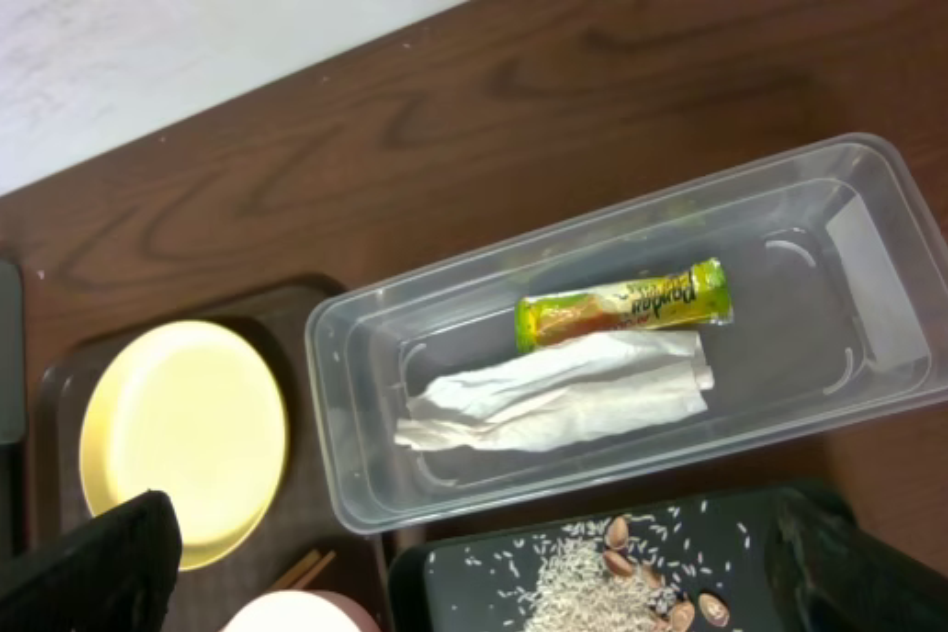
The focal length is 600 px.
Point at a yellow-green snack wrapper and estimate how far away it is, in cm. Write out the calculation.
Position in the image: (677, 300)
Opposite edges: (517, 320), (726, 289)
Span in the image = √((726 − 517)² + (320 − 289)²) = 211 px
Real span ≈ 12.8 cm
Distance = focal length × real span / span in the image = 600 × 12.8 / 211 = 36.4 cm
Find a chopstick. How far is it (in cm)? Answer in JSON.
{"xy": [305, 570], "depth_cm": 42.0}
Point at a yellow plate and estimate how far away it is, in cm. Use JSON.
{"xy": [186, 416], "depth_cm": 47.2}
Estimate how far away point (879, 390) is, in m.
0.34
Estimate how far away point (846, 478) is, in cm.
34.6
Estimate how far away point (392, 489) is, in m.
0.40
